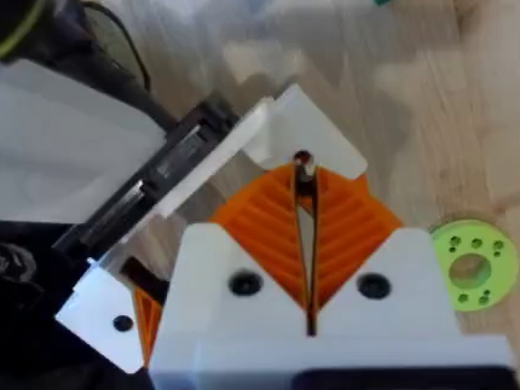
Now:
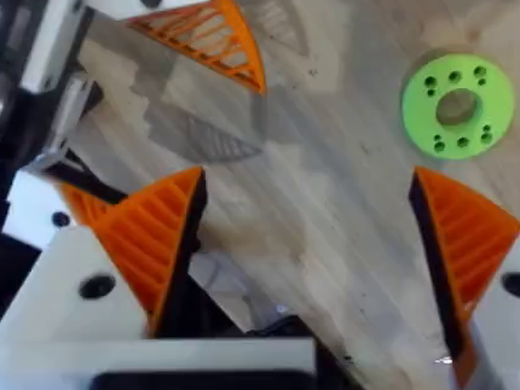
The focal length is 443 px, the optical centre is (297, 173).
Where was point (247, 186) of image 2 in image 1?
hidden
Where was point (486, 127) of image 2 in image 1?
[487, 291]
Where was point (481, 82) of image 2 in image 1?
[496, 254]
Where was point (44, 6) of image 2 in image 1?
[210, 143]
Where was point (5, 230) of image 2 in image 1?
[58, 316]
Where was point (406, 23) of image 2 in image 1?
[448, 182]
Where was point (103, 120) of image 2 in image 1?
hidden
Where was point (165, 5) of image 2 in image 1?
[314, 165]
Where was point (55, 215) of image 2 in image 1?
[117, 318]
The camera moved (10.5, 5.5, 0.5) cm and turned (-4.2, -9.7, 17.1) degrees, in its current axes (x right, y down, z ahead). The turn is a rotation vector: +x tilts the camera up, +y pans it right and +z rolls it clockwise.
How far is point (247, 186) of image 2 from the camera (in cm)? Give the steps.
Same point in image 1: hidden, so can't triangulate
Depth by eye ≈ 44.0 cm
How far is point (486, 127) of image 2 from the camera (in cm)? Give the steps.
Same point in image 1: (487, 291)
Lens distortion: small
Without the rotation = (487, 291) rotated by (4.2, 9.7, -17.1) degrees = (604, 190)
Disparity in x = 604 − 486 = 118 px
Pixels from centre = 604 − 297 = 307 px
Depth = (focal length × move right − pixels from centre × move ahead) / disparity = (443 × 10.5 − 307 × 0.5) / 118 = (4651.5 − 153.5) / 118 = 4498 / 118 = 38.1 cm
